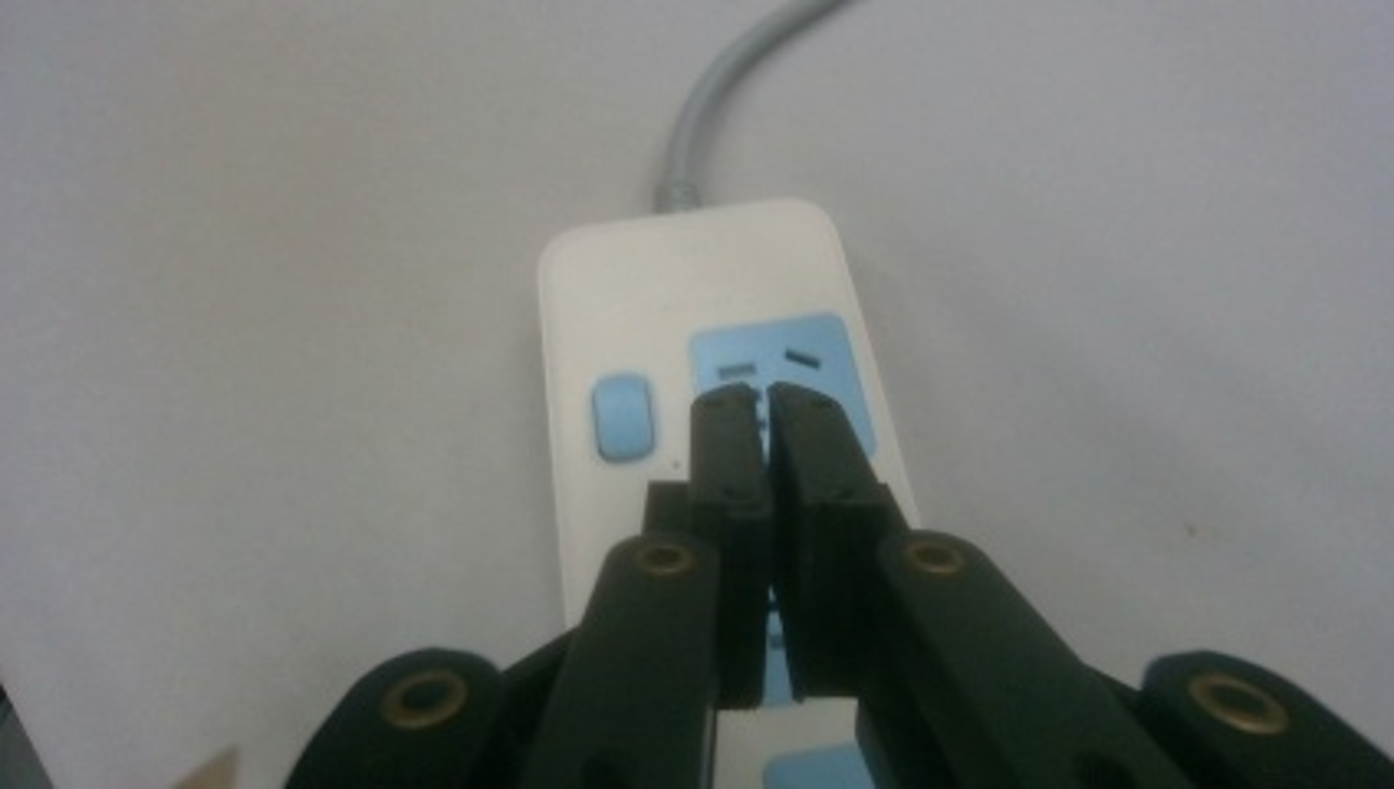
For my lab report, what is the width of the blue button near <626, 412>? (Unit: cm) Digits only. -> 1.2
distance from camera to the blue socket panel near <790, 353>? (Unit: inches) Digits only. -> 6.0
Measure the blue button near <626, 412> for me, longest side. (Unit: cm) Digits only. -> 1.9
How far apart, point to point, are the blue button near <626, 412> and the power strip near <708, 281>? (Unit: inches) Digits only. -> 1.4
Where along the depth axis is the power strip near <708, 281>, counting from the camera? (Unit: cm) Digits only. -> 15.9
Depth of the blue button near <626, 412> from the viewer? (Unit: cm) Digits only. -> 14.5
